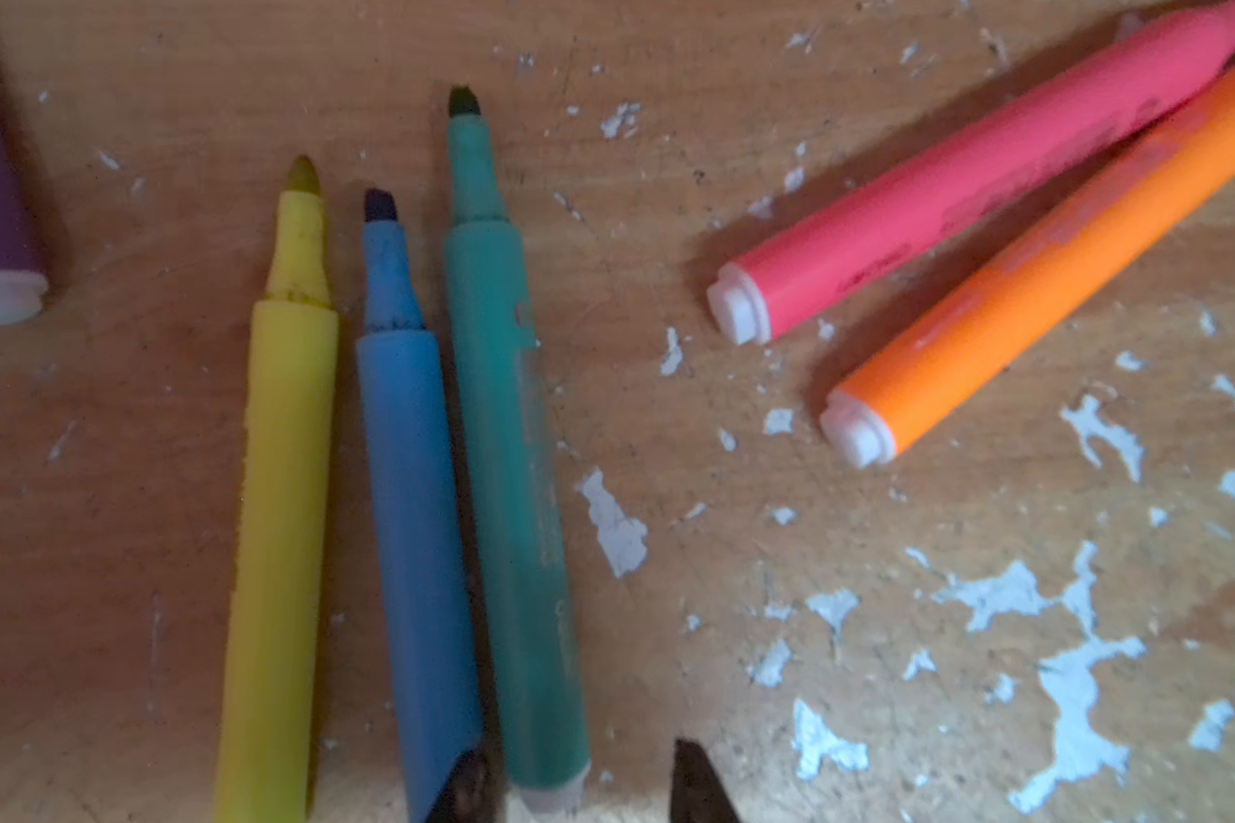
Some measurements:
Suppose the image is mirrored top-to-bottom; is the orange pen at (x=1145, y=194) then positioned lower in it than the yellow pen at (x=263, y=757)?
yes
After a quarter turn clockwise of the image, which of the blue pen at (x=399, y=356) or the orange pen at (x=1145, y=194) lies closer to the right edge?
the orange pen
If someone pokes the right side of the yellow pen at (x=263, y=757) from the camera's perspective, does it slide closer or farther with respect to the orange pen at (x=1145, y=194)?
farther
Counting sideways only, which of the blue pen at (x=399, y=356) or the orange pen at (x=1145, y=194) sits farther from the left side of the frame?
the orange pen
